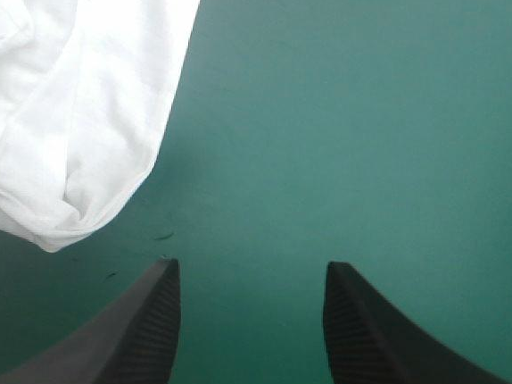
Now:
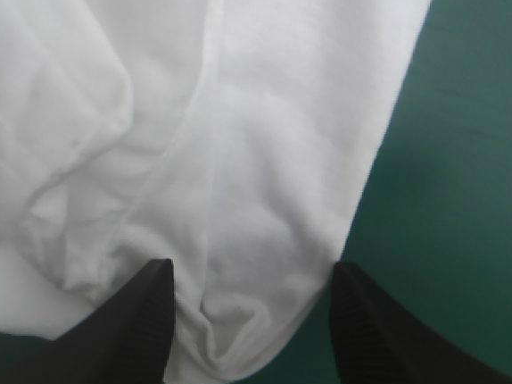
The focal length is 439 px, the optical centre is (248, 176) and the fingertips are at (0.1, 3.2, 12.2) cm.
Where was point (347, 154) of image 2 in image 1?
[158, 94]
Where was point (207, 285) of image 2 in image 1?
[69, 175]
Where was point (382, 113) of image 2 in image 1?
[177, 71]
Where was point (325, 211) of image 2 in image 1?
[146, 127]
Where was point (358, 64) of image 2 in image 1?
[162, 44]
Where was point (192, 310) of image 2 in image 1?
[57, 193]
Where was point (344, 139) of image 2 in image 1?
[156, 86]
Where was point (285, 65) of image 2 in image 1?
[125, 43]
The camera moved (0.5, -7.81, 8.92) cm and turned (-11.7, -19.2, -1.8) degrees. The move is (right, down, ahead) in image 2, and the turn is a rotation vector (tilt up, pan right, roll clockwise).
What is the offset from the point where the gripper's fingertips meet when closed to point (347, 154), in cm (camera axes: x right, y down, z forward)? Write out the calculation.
Match in image 1: (158, 94)
Lens distortion: small
Corrected for the turn = (158, 94) rotated by (11.7, 19.2, 1.8) degrees = (310, -4)
Shift in y = -4 − 154 = -158 px
Pixels from centre = -4 − 176 = -180 px
Depth = (focal length × move down − pixels from centre × move ahead) / shift = (439 × (-7.81) − (-180) × 8.92) / (-158) = (-3428.59 − (-1605.6)) / (-158) = -1822.99 / (-158) = 11.5 cm
Right of the camera = (x − centre x) × depth / focal length = (347 − 248) × 11.5 / 439 = 2.6 cm
Down from the camera = (y − centre y) × depth / focal length = (154 − 176) × 11.5 / 439 = -0.6 cm
Offset = (right, down, depth) − fingertips = (2.6, -0.6, 11.5) − (0.1, 3.2, 12.2) = (2.5, -3.8, -0.7) cm
Would closing now pinch that exact spot? no
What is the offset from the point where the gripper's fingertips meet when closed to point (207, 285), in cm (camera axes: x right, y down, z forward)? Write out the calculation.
Match in image 1: (69, 175)
Lens distortion: small
Corrected for the turn = (69, 175) rotated by (11.7, 19.2, 1.8) degrees = (225, 84)
Shift in y = 84 − 285 = -201 px
Pixels from centre = 84 − 176 = -92 px
Depth = (focal length × move down − pixels from centre × move ahead) / shift = (439 × (-7.81) − (-92) × 8.92) / (-201) = (-3428.59 − (-820.64)) / (-201) = -2607.95 / (-201) = 13.0 cm
Right of the camera = (x − centre x) × depth / focal length = (207 − 248) × 13.0 / 439 = -1.2 cm
Down from the camera = (y − centre y) × depth / focal length = (285 − 176) × 13.0 / 439 = 3.2 cm
Offset = (right, down, depth) − fingertips = (-1.2, 3.2, 13.0) − (0.1, 3.2, 12.2) = (-1.3, 0.0, 0.8) cm
Would closing now pinch that exact spot? maybe
